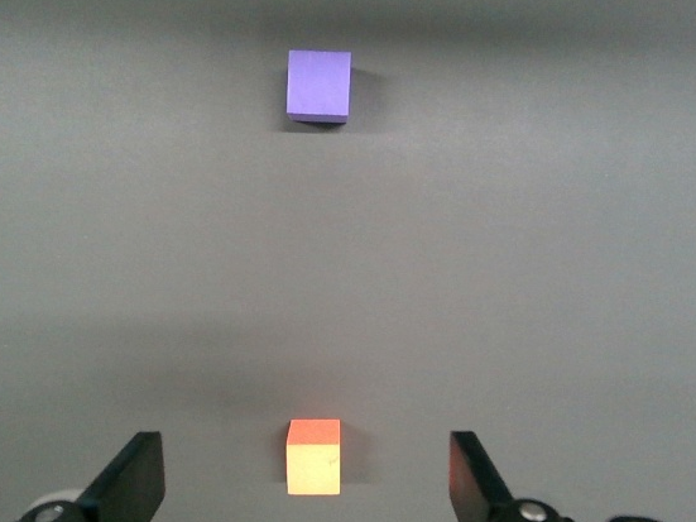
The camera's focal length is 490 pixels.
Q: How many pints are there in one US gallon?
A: Eight pints
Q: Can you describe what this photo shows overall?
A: Two small blocks sit well apart on a plain grey surface, a purple one near the top and an orange and yellow one near the bottom. The dark fingers of a gripper reach in from the two lower corners.
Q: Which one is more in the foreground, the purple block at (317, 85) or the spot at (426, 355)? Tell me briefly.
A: That would be the purple block at (317, 85).
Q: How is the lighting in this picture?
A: Fairly soft, with faint shadows
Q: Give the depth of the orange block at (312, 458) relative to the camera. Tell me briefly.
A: It's roughly 54.9 centimeters from the lens.
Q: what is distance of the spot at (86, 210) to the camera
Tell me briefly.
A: The spot at (86, 210) sits about 55.6 centimeters away.
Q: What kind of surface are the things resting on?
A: They are resting on a plain, smooth grey surface.
